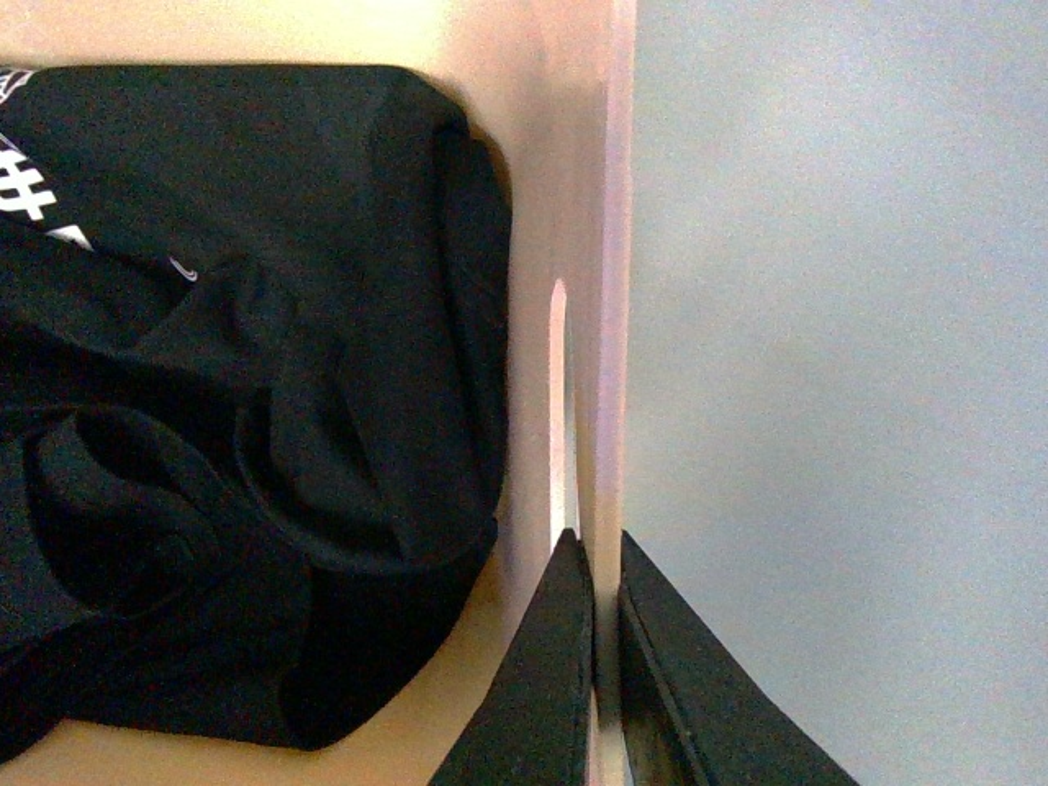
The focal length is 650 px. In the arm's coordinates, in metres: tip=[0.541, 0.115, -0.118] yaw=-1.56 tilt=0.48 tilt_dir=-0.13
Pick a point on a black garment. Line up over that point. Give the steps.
Black garment: pixel (252, 388)
Where the gripper would land: (506, 425)
Error right in the image ~ -0.095 m
Error up in the image ~ 0.019 m
Image right, in the arm's axes = (cos(yaw), sin(yaw)) = (cos(-1.56), sin(-1.56)) = (0.011, -1.000)
Image up, in the arm's axes = (-sin(yaw), cos(yaw)) = (1.000, 0.011)
Move = error right * image right + error up * image up = -0.095 * (0.011, -1.000) + 0.019 * (1.000, 0.011) = (0.018, 0.095) m
Target = tip + move = (0.541, 0.115) + (0.018, 0.095) = (0.559, 0.210) m
Length of the move = sqrt(0.018**2 + 0.095**2) = 0.097 m
Lined up before moving (within 0.02 m)? 0.097 >= 0.02, so no
